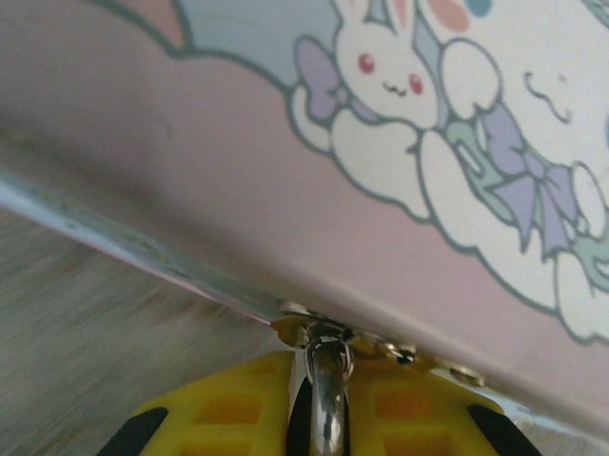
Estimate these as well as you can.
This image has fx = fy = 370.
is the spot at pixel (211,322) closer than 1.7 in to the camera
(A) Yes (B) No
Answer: B
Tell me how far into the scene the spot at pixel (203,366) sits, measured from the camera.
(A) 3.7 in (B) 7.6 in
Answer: A
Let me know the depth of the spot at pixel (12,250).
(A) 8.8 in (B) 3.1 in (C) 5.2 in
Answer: B
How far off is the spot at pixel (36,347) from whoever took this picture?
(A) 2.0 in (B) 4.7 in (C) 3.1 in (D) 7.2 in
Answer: C
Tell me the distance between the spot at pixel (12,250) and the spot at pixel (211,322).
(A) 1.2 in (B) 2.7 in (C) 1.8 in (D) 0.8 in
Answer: C
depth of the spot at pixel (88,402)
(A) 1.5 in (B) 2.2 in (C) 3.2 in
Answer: C
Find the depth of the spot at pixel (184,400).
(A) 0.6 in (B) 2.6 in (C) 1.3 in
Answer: B
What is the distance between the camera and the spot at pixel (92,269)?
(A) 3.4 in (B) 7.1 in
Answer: A
